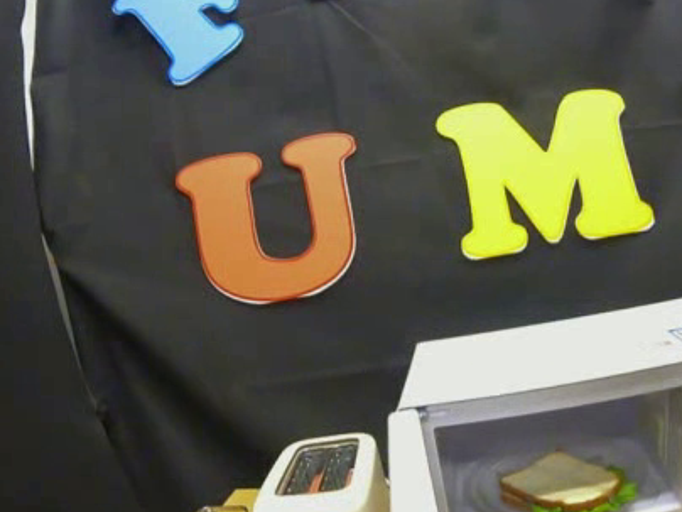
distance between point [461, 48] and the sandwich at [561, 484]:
760 millimeters
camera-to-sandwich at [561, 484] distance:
493 millimeters
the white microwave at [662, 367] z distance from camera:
410 millimeters
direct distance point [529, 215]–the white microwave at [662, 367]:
449 millimeters
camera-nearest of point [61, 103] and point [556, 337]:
point [556, 337]
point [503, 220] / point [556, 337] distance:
299 millimeters
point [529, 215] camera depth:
819 millimeters
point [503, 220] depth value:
823 millimeters
